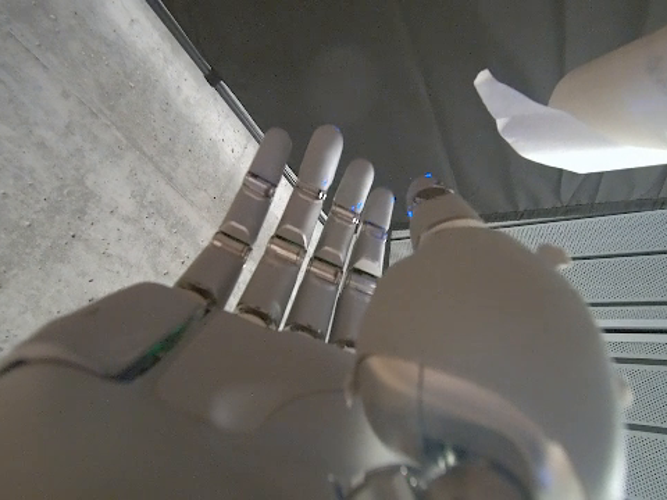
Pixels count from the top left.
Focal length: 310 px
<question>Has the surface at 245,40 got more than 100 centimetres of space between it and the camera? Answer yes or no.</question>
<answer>no</answer>
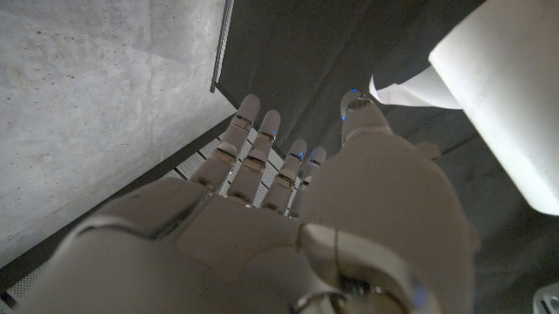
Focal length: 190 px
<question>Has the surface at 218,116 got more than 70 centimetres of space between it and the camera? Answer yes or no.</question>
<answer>yes</answer>
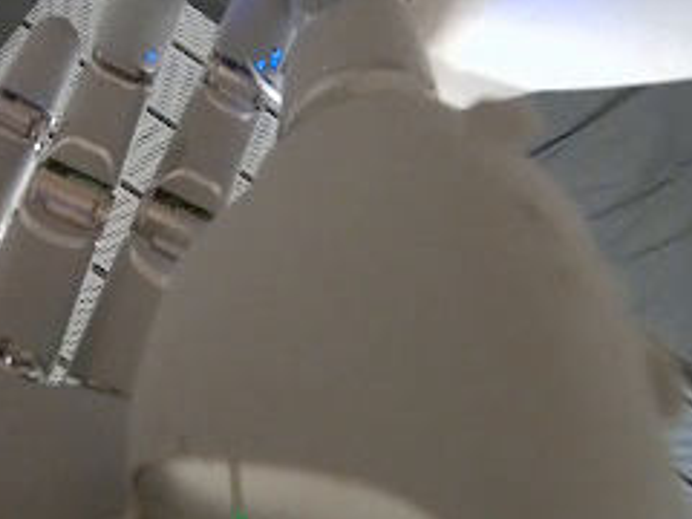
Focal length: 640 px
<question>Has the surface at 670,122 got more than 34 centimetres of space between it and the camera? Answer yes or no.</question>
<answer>yes</answer>
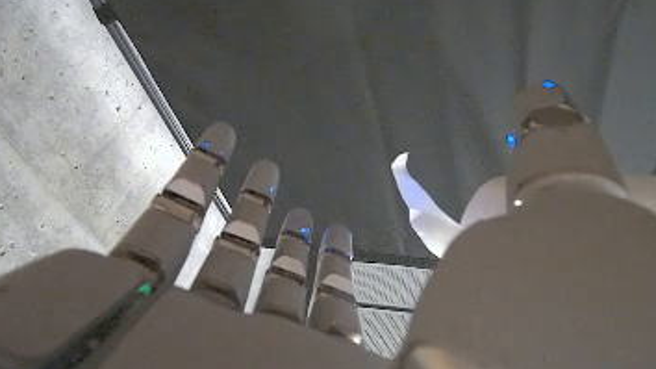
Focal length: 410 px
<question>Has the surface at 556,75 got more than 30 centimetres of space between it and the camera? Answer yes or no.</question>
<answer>yes</answer>
